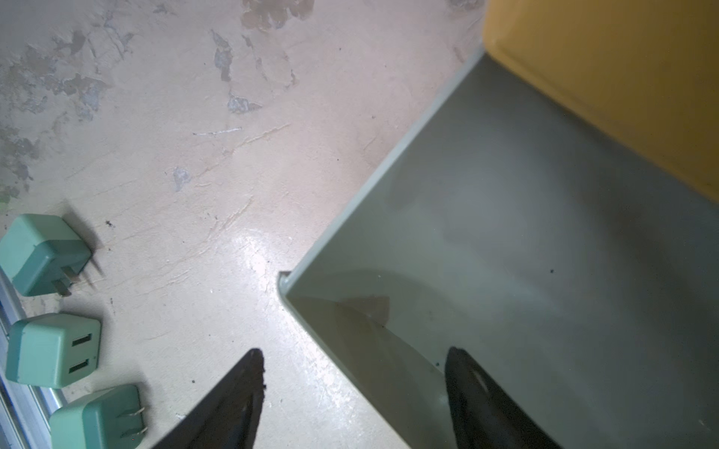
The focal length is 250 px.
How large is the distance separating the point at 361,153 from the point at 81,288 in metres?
0.250

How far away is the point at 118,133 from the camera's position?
209 mm

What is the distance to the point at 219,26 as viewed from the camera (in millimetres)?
200

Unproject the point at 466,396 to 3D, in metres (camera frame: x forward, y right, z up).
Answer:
(0.080, 0.035, -0.052)

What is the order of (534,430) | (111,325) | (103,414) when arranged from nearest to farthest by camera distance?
(534,430) < (103,414) < (111,325)

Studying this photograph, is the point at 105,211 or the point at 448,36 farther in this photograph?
the point at 105,211

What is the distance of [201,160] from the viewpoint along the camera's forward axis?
0.645ft

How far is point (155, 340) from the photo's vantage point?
0.195 m

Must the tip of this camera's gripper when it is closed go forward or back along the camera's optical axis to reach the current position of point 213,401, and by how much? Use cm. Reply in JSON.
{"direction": "back", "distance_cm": 2.7}

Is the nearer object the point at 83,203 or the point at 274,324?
the point at 274,324

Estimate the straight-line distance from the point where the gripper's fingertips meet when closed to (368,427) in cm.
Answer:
10.8

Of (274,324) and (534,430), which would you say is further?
(274,324)

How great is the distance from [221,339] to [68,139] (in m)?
0.210

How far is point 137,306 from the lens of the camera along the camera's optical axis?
198 mm

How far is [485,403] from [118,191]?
0.276 metres

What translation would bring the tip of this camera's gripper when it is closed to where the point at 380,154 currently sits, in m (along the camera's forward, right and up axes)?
(0.082, 0.017, 0.095)

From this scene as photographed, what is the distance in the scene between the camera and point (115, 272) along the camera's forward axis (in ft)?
0.665

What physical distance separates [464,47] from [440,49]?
0.052 feet

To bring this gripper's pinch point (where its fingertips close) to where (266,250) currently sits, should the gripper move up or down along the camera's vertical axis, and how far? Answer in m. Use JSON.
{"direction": "up", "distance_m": 0.032}

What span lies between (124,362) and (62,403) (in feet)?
0.216

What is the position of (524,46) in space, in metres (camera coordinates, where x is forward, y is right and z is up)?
(0.071, 0.048, 0.046)

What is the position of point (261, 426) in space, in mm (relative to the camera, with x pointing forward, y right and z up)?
(180, -67, -136)

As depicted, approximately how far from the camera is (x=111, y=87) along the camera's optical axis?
212mm

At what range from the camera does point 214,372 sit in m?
0.187

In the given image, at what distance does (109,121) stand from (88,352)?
0.568ft

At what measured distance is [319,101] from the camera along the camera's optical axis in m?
0.186

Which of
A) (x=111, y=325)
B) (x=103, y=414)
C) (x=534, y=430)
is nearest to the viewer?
(x=534, y=430)
